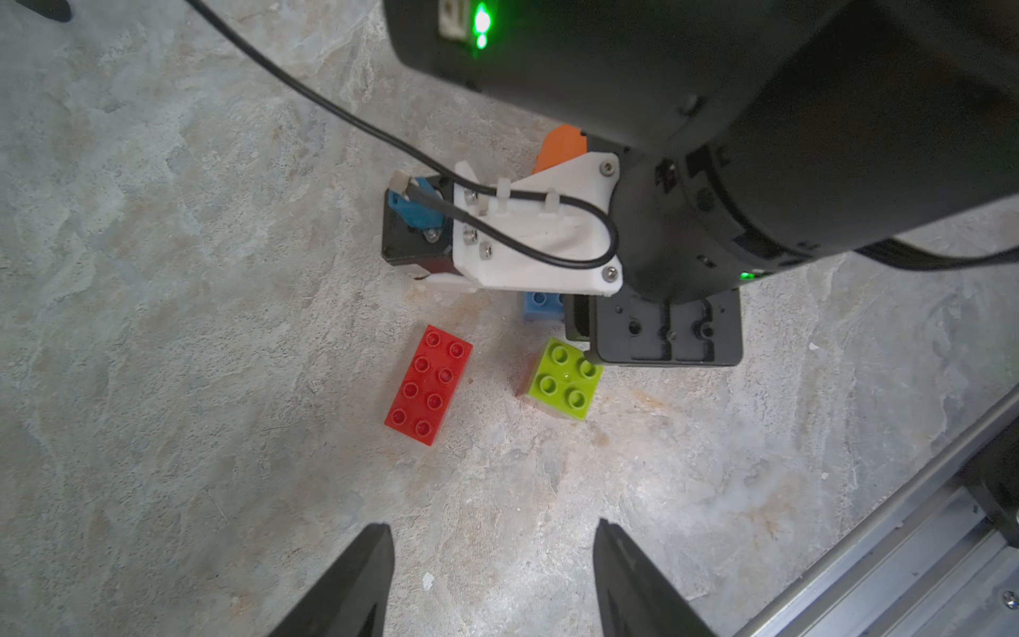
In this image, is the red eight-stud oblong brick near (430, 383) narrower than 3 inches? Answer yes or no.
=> yes
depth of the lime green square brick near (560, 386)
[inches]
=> 8 inches
